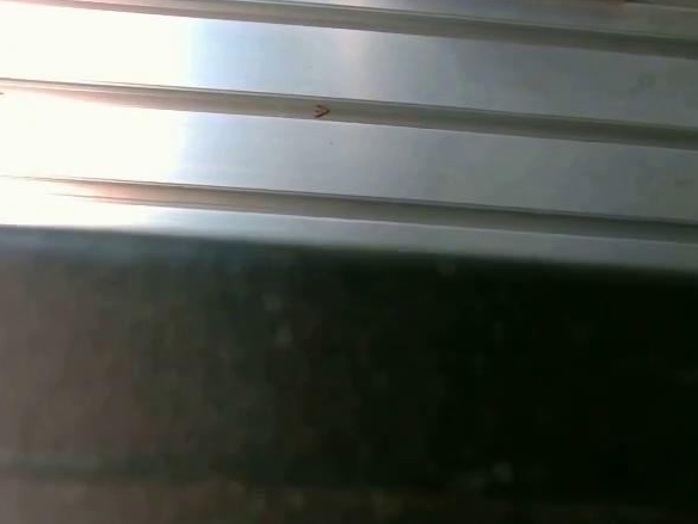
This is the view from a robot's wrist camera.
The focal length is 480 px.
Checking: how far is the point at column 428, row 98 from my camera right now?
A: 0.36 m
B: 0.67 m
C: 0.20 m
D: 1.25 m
C
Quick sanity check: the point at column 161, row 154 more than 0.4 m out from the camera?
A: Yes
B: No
B
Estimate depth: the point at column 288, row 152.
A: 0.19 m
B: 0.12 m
A
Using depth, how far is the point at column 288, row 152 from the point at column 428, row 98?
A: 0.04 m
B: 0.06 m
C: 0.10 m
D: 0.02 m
B
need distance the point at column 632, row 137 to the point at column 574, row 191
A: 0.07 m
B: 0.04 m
B
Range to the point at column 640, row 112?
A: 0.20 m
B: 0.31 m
A
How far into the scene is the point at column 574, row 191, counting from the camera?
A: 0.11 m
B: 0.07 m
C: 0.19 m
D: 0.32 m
C
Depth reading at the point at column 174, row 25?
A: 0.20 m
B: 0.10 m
A
